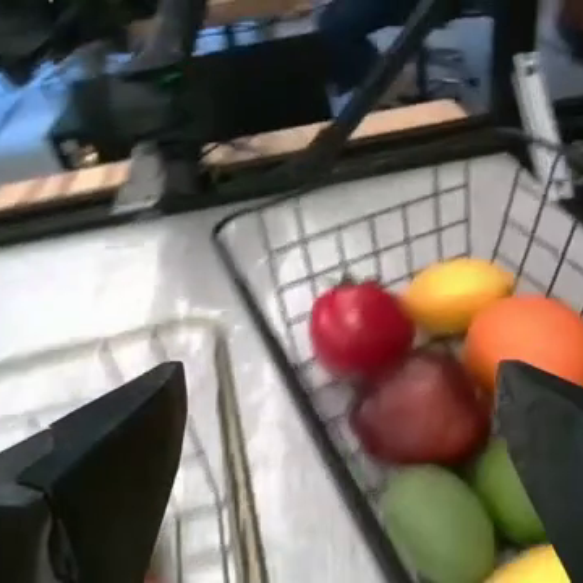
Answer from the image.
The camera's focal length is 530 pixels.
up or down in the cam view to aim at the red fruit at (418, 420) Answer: Down
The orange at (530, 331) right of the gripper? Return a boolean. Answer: True
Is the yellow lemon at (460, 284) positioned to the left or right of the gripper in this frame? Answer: Right
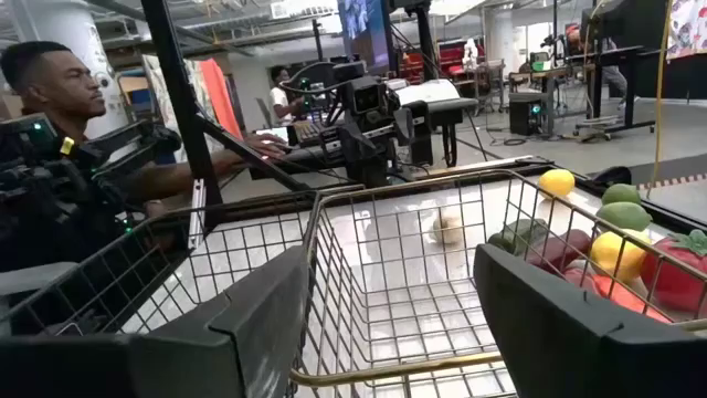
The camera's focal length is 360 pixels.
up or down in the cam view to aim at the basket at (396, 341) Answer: Down
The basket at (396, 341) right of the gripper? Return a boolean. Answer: True
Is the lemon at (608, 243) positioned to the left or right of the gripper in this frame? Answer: Right
